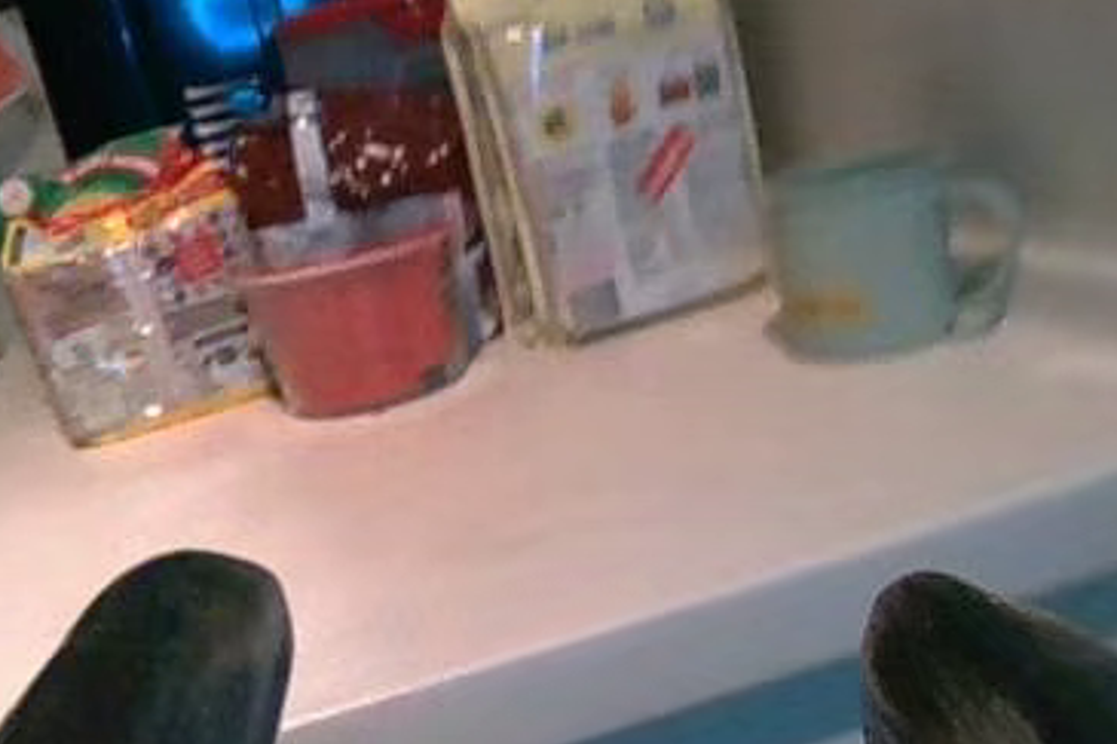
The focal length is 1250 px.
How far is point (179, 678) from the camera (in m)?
0.08
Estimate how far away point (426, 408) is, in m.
0.67
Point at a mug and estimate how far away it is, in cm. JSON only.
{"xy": [873, 280], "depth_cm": 55.7}
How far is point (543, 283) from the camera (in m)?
0.71
